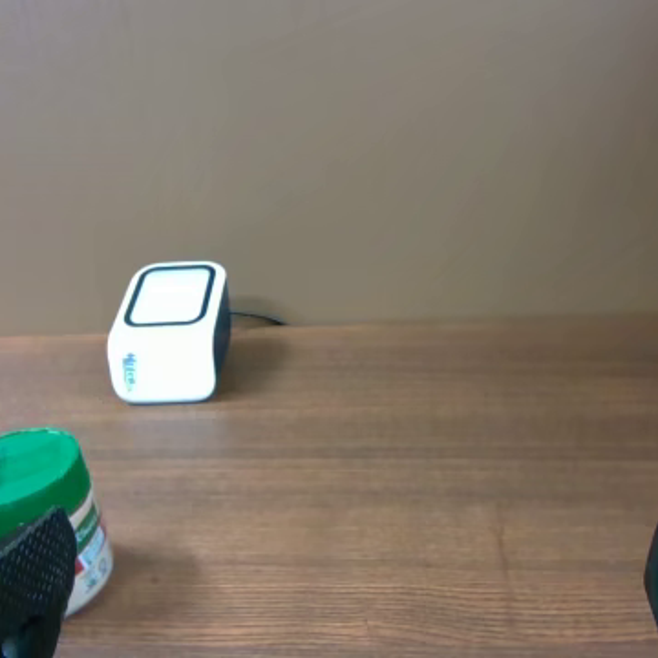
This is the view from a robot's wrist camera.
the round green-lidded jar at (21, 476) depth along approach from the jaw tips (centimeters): 15.9
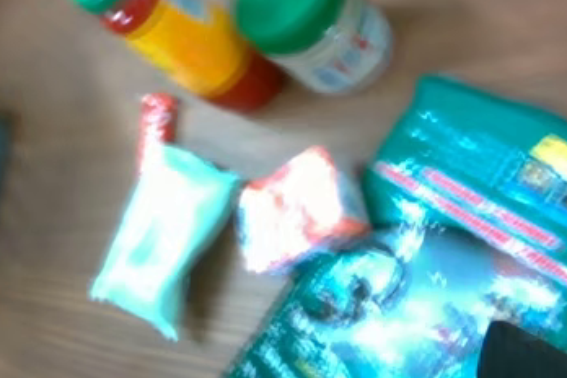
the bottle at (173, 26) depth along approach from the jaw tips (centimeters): 23.7
